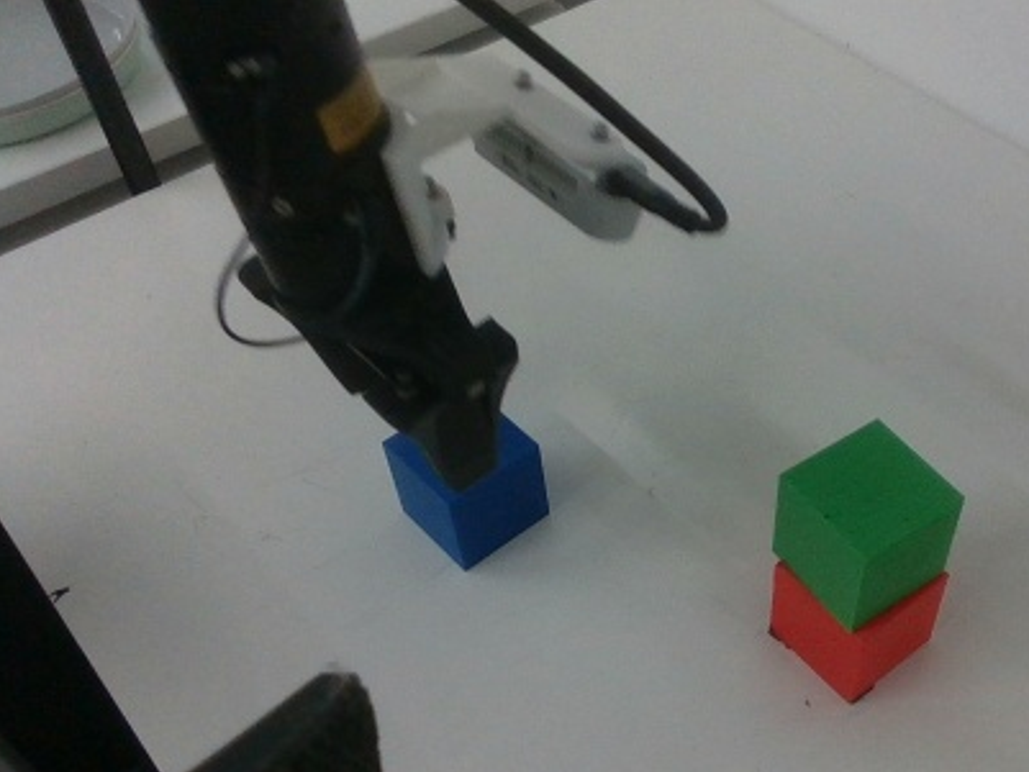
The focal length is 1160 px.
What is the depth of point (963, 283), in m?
0.655
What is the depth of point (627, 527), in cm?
54.1
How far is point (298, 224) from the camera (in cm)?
34.8
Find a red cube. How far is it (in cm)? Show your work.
Location: (858, 657)
Edge pixels: (770, 629), (926, 639)
Size in pixels = √((926 - 770)² + (639 - 629)²) = 156 px
Physical size ≈ 6.5 cm
Distance from the camera = focal length × physical size / size in pixels = 1160 × 6.5 / 156 = 48.3 cm
